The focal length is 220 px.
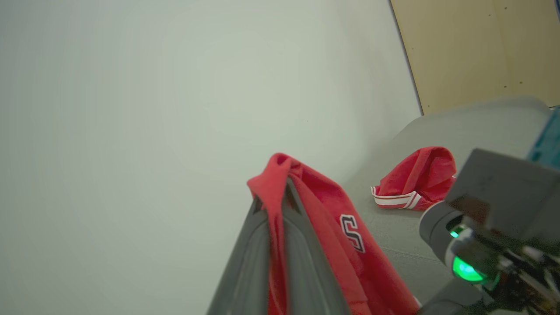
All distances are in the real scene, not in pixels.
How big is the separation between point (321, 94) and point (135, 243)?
0.940 meters

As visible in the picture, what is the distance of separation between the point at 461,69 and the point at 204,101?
153.2 centimetres

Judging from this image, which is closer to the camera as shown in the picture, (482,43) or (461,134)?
(461,134)

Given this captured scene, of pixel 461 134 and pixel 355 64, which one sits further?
pixel 355 64

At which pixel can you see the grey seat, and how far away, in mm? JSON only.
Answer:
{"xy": [393, 223], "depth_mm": 479}

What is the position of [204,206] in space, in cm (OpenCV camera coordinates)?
(-24.0, 17.6, 69.2)

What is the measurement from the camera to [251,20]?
2.780 feet

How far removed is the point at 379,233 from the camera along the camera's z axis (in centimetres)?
47.9

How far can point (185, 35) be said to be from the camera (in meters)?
0.700

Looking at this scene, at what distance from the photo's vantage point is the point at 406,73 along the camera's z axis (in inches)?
63.15

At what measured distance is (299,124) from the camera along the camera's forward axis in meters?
0.958

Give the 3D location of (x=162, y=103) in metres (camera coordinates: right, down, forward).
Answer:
(-0.355, -0.150, 0.643)

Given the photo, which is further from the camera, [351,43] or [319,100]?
[351,43]

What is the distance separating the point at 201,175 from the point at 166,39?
0.446m

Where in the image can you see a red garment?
(350, 245)

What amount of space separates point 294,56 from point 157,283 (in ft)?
3.230

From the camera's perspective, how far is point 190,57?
70.5 centimetres

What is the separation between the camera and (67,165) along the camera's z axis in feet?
1.658

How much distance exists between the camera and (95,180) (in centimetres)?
53.6
